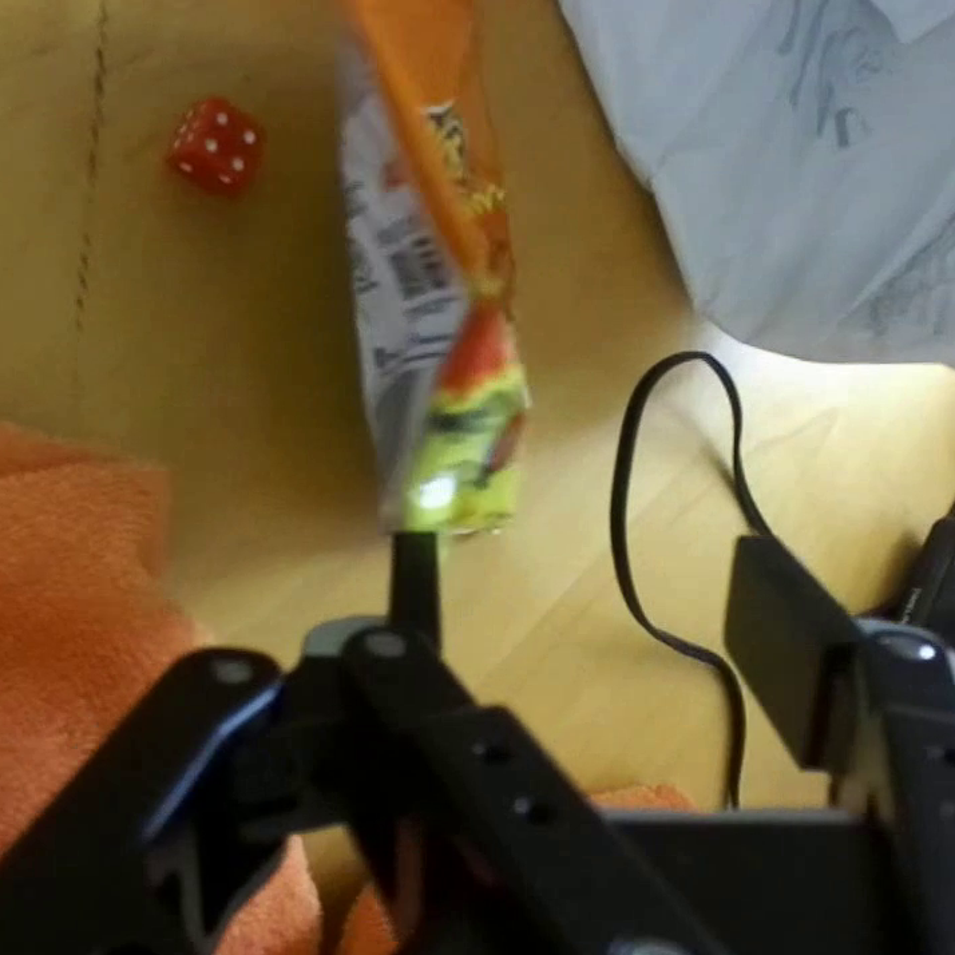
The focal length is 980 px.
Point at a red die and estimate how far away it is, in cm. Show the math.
Pixel: (218, 145)
Endpoints: (180, 125), (257, 169)
Span in the image = sqrt((257 - 180)^2 + (169 - 125)^2) = 89 px
Physical span: about 1.9 cm
Distance = focal length * physical span / span in the image = 980 * 1.9 / 89 = 20.9 cm
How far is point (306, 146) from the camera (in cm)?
24.3
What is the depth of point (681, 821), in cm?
9.6
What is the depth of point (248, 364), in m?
0.237
